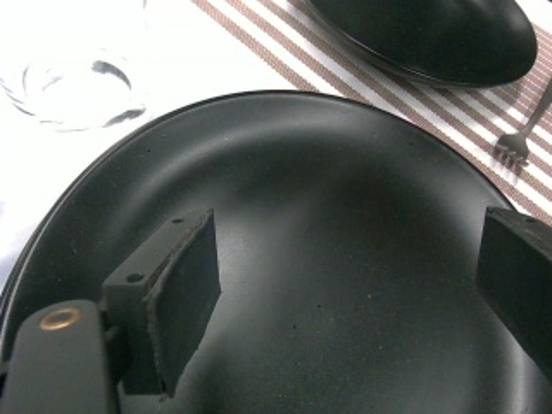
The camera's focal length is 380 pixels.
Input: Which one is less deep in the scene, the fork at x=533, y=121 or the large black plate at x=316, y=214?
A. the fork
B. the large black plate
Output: B.
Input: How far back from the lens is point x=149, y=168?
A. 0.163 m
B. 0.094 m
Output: A.
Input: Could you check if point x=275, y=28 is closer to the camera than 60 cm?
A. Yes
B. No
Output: A.
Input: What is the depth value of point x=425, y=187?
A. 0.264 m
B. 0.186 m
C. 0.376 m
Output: B.
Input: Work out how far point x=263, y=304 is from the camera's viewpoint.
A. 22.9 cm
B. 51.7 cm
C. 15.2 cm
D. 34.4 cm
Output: C.
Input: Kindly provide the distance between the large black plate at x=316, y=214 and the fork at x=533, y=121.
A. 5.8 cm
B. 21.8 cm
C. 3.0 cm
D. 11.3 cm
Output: B.
